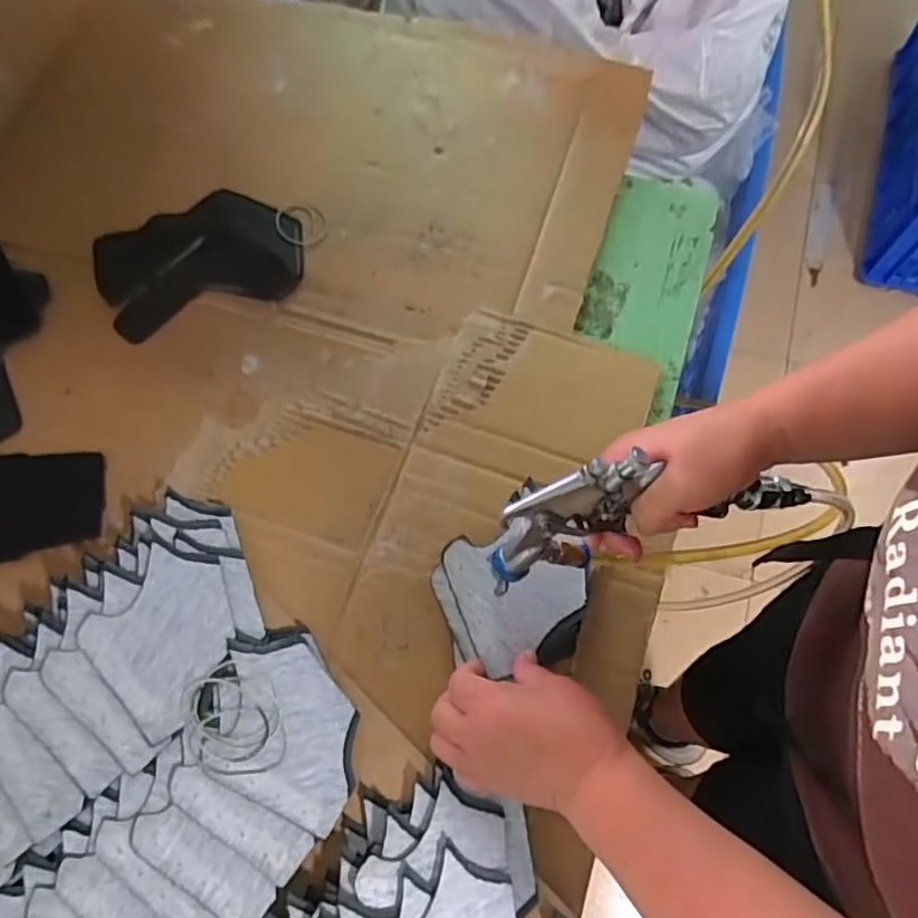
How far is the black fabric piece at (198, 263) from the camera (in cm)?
60.6
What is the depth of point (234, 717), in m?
0.46
